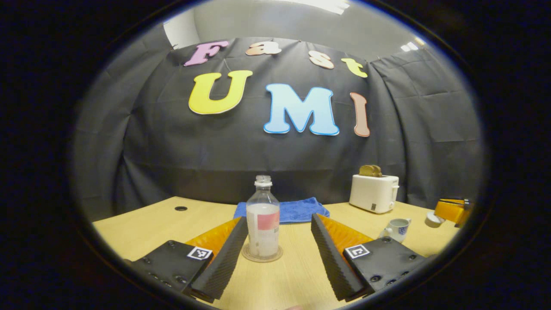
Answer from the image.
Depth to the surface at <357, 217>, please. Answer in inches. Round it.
17 inches or so.

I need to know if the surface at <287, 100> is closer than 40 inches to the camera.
Yes.

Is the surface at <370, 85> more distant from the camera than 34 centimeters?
Yes.

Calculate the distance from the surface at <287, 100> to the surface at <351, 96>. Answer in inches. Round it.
I'd say 18 inches.

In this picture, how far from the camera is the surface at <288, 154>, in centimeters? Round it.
The depth is 63 centimeters.

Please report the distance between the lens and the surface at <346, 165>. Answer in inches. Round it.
Maybe 26 inches.

